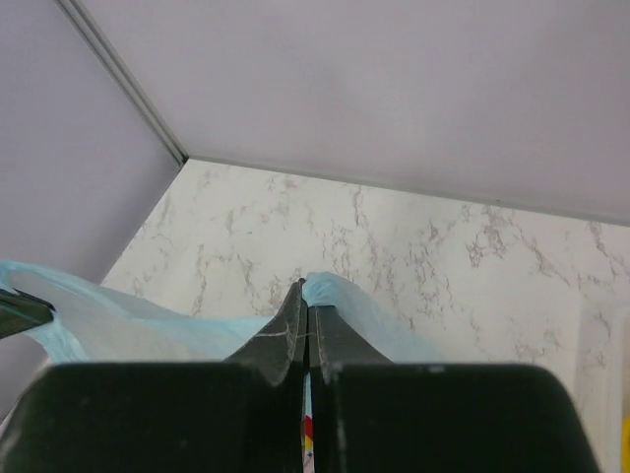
Pixel (432, 396) lies at roughly 3.2 cm from the camera.
Pixel (27, 310) lies at roughly 27.2 cm from the camera.
Pixel (129, 357) lies at roughly 31.3 cm from the camera.
Pixel (51, 219) lies at roughly 78.5 cm from the camera.
Pixel (105, 138) lies at roughly 85.3 cm from the camera.
Pixel (198, 232) lies at roughly 86.2 cm from the camera.
